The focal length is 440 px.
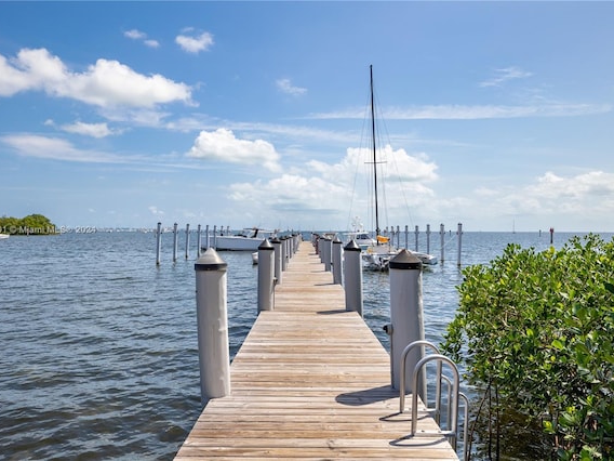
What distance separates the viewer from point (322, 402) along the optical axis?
407 cm

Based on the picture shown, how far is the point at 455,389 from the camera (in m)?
3.34

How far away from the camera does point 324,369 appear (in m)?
5.07

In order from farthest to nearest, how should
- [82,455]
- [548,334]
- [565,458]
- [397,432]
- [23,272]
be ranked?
[23,272]
[82,455]
[548,334]
[397,432]
[565,458]

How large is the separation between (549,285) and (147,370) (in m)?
7.97

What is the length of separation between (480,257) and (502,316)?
156 ft

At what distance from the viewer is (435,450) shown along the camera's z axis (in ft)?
10.3

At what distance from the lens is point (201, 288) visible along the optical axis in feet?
13.3

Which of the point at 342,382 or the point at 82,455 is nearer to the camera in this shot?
the point at 342,382

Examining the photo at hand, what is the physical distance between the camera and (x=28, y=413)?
7.23 meters

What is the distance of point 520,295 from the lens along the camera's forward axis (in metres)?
4.80

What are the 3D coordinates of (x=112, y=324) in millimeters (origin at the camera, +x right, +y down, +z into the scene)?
(-6134, 2961, 13938)

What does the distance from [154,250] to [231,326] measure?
5463 cm

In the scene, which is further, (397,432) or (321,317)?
(321,317)

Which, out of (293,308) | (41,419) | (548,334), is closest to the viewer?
(548,334)

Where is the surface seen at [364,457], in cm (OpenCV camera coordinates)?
(40, 158, 308)

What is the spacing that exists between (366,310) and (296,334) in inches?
407

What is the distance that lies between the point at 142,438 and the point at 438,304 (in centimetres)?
1359

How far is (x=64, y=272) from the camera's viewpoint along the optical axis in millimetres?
30141

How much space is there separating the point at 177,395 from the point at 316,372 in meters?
4.10

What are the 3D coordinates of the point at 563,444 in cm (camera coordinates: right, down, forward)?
(268, 223, 464)

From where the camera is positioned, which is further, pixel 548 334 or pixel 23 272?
pixel 23 272

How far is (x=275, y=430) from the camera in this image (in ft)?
11.4
